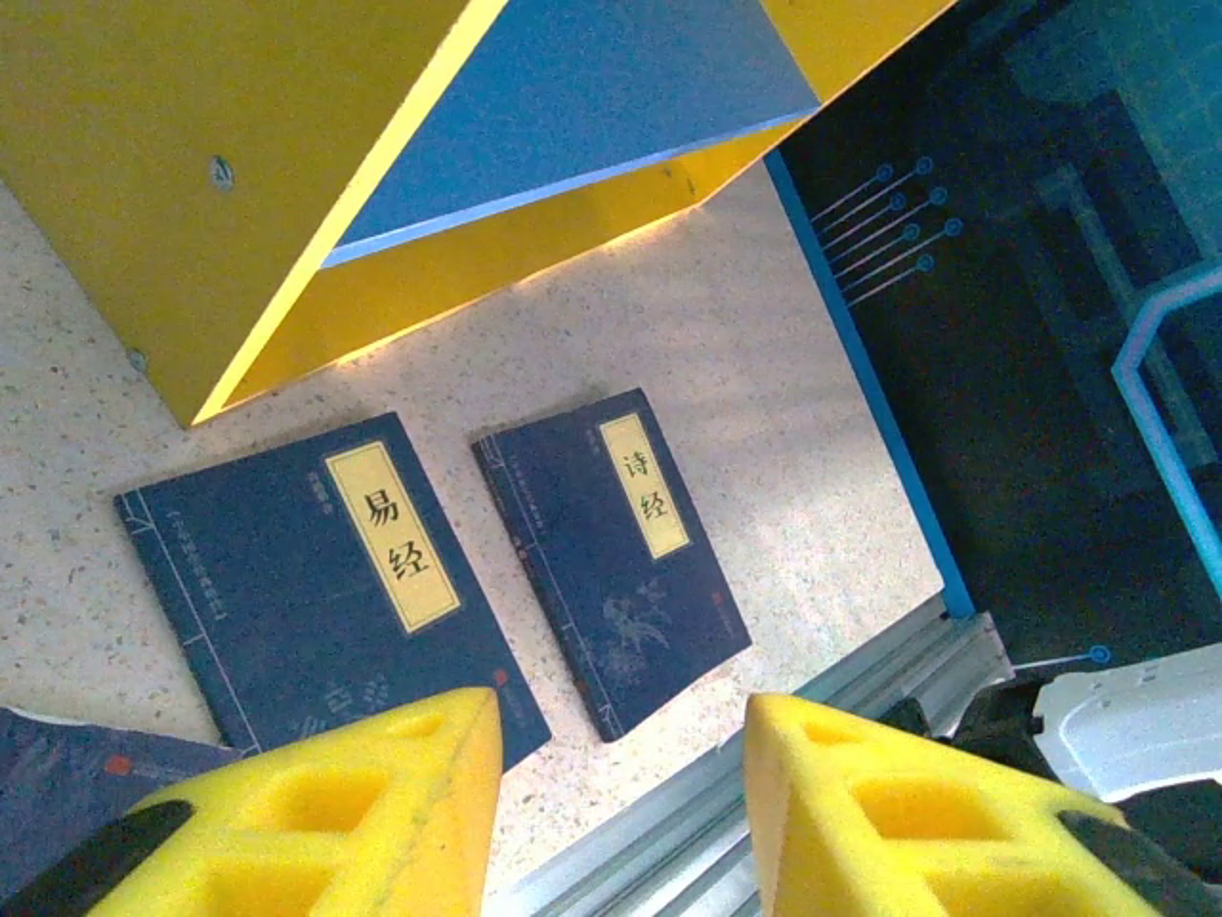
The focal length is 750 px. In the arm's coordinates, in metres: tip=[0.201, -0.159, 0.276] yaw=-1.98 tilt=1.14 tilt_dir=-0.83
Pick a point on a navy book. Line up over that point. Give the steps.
Navy book: at (596, 507)
Where the gripper would land: (146, 814)
Gap right in the image ≈ 0.195 m
Gap up in the image ≈ 0.179 m
Image right, in the arm's axes = (cos(yaw), sin(yaw)) = (cos(-1.98), sin(-1.98)) = (-0.398, -0.917)
Image up, in the arm's axes = (-sin(yaw), cos(yaw)) = (0.917, -0.398)
Move = gap right × image right + gap up × image up = 0.195 × (-0.398, -0.917) + 0.179 × (0.917, -0.398) = (0.087, -0.250) m
Goal = tip + move = (0.201, -0.159) + (0.087, -0.250) = (0.288, -0.409) m
Distance to move = √(0.087² + (-0.250)²) = 0.265 m
Lined up before moving (within 0.02 m)? 0.265 ≥ 0.02, so no
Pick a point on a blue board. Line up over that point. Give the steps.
Blue board: at (579, 94)
Where the gripper would land: (146, 814)
Gap right in the image ≈ 0.072 m
Gap up in the image ≈ 0.318 m
Image right, in the arm's axes = (cos(yaw), sin(yaw)) = (cos(-1.98), sin(-1.98)) = (-0.398, -0.917)
Image up, in the arm's axes = (-sin(yaw), cos(yaw)) = (0.917, -0.398)
Move = gap right × image right + gap up × image up = 0.072 × (-0.398, -0.917) + 0.318 × (0.917, -0.398) = (0.263, -0.193) m
Goal = tip + move = (0.201, -0.159) + (0.263, -0.193) = (0.464, -0.352) m
Distance to move = √(0.263² + (-0.193)²) = 0.326 m
Lined up before moving (within 0.02 m)? 0.326 ≥ 0.02, so no
